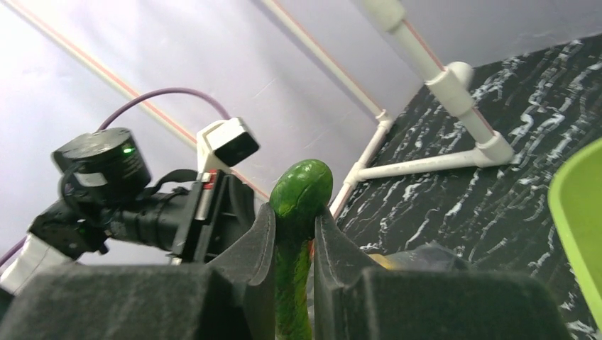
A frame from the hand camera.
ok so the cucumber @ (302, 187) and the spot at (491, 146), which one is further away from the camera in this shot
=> the spot at (491, 146)
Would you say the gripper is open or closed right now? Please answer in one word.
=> Closed
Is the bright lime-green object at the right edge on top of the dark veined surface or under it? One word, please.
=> On
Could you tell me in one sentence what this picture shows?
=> A tilted view from a gripper shows a long green object between its dark fingers, with a black and white robot arm on the left and a dark marble-patterned surface with white pipes on the right.
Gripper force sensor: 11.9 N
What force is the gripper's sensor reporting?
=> 11.9 N
